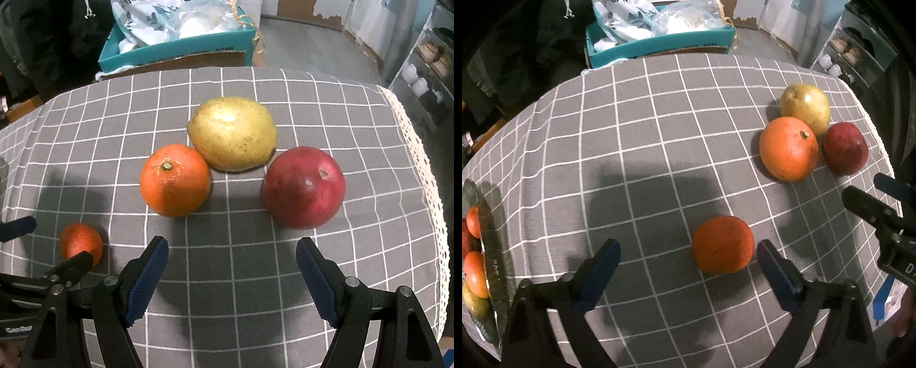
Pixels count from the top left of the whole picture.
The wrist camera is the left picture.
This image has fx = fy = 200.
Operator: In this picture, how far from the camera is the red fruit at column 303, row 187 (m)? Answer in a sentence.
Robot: The estimated depth of the red fruit at column 303, row 187 from the camera is 0.137 m.
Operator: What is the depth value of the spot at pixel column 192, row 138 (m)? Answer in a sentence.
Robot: In this image, the depth of the spot at pixel column 192, row 138 is roughly 0.168 m.
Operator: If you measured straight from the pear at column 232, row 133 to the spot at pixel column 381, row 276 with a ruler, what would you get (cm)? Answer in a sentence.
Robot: The estimated distance from the spot at pixel column 381, row 276 to the pear at column 232, row 133 is 20.7 cm.
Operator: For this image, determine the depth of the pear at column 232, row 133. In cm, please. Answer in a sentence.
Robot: Seen from the camera, the pear at column 232, row 133 lies at a depth of 15.4 cm.
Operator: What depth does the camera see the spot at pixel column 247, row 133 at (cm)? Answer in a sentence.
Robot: The z-distance from the camera to the spot at pixel column 247, row 133 is 15.6 cm.
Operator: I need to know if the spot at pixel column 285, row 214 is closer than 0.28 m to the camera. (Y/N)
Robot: Y
